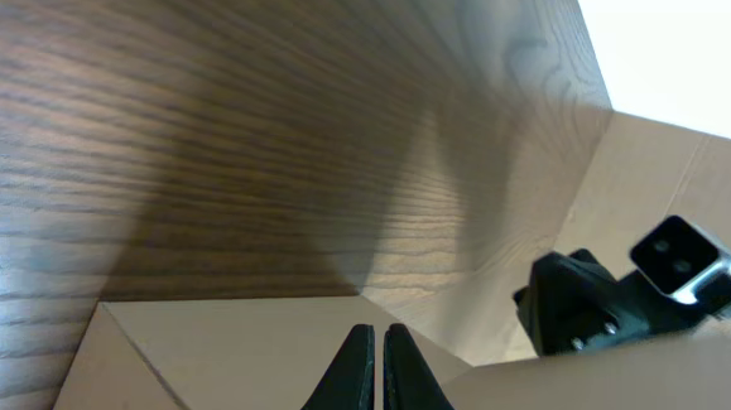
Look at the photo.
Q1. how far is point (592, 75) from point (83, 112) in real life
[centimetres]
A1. 67.7 centimetres

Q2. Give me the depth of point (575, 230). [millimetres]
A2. 874 millimetres

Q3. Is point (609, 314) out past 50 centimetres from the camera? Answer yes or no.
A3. no

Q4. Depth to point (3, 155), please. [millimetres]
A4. 122 millimetres

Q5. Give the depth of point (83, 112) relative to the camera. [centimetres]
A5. 13.3 centimetres

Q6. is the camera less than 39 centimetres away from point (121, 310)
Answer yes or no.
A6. yes

